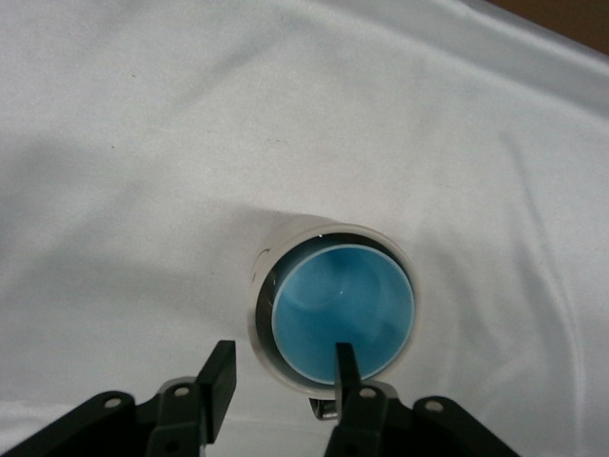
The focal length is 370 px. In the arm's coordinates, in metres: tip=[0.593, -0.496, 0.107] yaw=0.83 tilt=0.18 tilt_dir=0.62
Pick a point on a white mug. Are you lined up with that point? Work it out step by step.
White mug: pixel (260, 320)
Spot straight below the gripper: (279, 353)
Offset right in the picture ≈ -0.009 m
Offset up in the picture ≈ 0.017 m
Picture right, in the arm's axes = (cos(yaw), sin(yaw)) = (cos(0.83), sin(0.83)) = (0.675, 0.738)
Picture up, in the arm's axes = (-sin(yaw), cos(yaw)) = (-0.738, 0.675)
Move = offset right × picture right + offset up × picture up = -0.009 × (0.675, 0.738) + 0.017 × (-0.738, 0.675) = (-0.019, 0.005) m
New position = tip + move = (0.593, -0.496) + (-0.019, 0.005) = (0.574, -0.491) m
Length of the move = √((-0.019)² + 0.005²) = 0.01965 m
Lined up (within 0.02 m)? 0.01965 < 0.02, so yes
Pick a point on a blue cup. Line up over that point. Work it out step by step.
Blue cup: pixel (343, 309)
Spot straight below the gripper: (279, 353)
Offset right in the picture ≈ 0.047 m
Offset up in the picture ≈ 0.001 m
Picture right, in the arm's axes = (cos(yaw), sin(yaw)) = (cos(0.83), sin(0.83)) = (0.675, 0.738)
Picture up, in the arm's axes = (-sin(yaw), cos(yaw)) = (-0.738, 0.675)
Move = offset right × picture right + offset up × picture up = 0.047 × (0.675, 0.738) + 0.001 × (-0.738, 0.675) = (0.031, 0.035) m
New position = tip + move = (0.593, -0.496) + (0.031, 0.035) = (0.624, -0.461) m
Length of the move = √(0.031² + 0.035²) = 0.047 m
Lined up before the move (within 0.02 m)? 0.047 ≥ 0.02, so no
